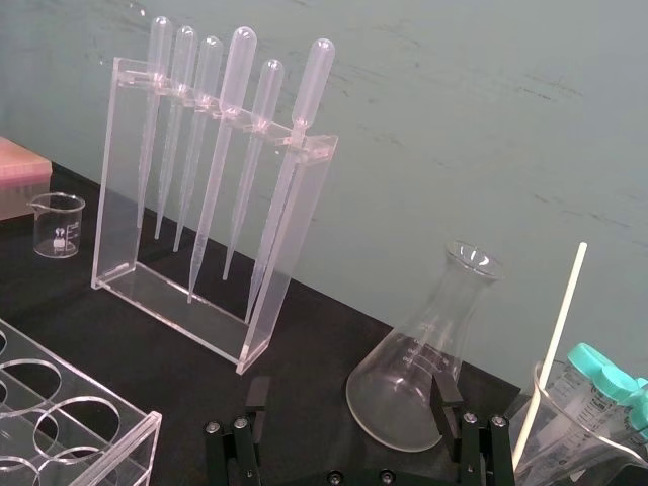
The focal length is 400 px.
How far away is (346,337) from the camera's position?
1.278ft

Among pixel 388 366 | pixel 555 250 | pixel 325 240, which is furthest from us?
pixel 325 240

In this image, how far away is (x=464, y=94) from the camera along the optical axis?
0.563 meters

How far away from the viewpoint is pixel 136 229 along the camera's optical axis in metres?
0.346

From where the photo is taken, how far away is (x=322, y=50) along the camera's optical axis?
0.228m

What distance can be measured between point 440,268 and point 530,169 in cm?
19.8

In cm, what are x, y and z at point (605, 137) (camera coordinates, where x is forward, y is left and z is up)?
(51.9, -36.5, 14.8)

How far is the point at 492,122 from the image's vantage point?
561 millimetres

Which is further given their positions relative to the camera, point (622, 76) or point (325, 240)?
point (325, 240)

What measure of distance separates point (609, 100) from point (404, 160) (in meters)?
0.272

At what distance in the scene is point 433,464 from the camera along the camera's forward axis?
0.290 meters

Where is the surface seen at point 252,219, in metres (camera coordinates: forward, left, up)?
(0.726, 0.137, 0.055)

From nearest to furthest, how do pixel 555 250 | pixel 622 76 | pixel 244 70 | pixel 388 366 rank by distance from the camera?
pixel 244 70 → pixel 388 366 → pixel 622 76 → pixel 555 250

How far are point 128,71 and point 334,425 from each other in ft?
0.947

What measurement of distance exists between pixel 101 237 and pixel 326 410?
8.86 inches

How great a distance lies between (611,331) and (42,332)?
0.702 meters

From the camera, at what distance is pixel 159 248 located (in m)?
0.424

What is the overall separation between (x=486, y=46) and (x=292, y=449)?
1.789 ft

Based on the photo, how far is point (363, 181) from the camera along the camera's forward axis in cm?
65.4

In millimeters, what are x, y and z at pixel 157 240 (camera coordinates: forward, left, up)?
(436, 187, 10)

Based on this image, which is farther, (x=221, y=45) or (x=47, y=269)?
(x=47, y=269)

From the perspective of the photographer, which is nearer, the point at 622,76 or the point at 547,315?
the point at 622,76

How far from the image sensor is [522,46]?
0.521 metres
